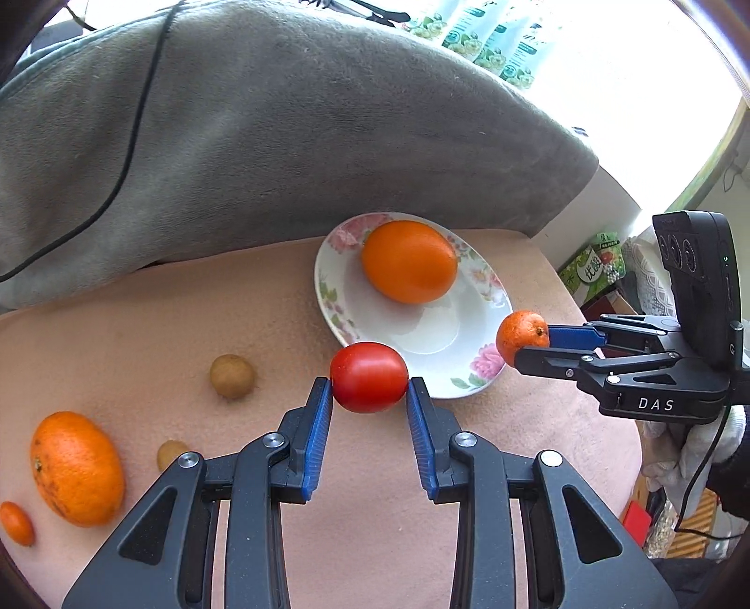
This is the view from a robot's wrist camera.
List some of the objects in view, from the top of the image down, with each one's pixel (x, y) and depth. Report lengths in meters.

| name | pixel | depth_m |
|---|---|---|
| large orange fruit | [408, 262] | 0.200 |
| white floral plate | [448, 341] | 0.233 |

